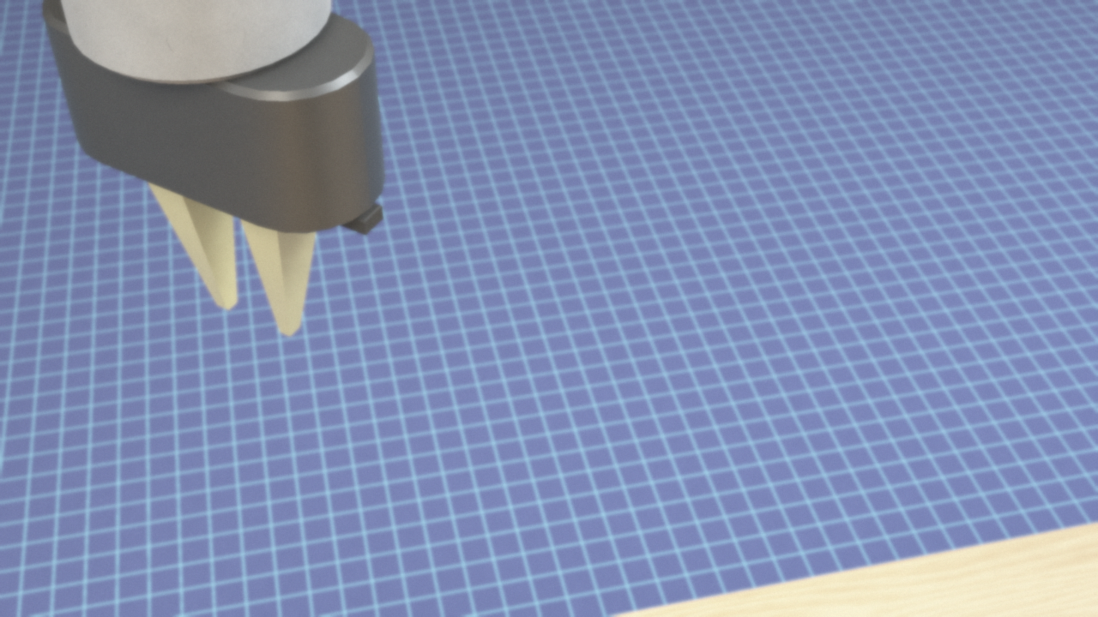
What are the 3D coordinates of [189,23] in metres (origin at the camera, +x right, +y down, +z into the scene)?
(-0.093, -0.073, 0.339)

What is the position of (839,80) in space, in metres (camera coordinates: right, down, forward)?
(0.462, -0.362, 2.094)

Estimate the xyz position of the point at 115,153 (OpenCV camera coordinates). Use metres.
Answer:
(-0.131, -0.047, 0.399)

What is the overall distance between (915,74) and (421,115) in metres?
0.793

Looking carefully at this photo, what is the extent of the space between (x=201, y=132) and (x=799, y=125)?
5.621 ft

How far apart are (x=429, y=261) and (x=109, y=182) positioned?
0.498m

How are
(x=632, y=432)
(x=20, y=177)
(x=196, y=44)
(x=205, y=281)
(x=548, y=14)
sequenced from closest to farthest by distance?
(x=196, y=44) < (x=205, y=281) < (x=632, y=432) < (x=20, y=177) < (x=548, y=14)

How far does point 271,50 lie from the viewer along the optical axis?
13.94 inches

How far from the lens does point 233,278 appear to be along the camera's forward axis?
45.7 cm

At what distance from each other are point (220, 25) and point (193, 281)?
143.0 cm

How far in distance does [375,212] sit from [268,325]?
1302mm

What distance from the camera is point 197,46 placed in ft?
1.127

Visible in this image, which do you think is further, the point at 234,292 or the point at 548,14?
the point at 548,14

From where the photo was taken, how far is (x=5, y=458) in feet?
4.891

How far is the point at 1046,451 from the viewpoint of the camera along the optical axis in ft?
4.971

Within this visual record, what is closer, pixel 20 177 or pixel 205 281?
pixel 205 281

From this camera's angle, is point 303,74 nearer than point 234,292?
Yes

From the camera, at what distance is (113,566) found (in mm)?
1382

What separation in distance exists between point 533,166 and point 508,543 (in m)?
0.683

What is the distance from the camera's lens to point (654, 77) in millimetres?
2096

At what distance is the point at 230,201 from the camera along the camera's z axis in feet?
1.260

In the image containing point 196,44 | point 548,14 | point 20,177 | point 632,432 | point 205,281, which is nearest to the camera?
point 196,44

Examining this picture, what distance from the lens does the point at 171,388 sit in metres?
1.575
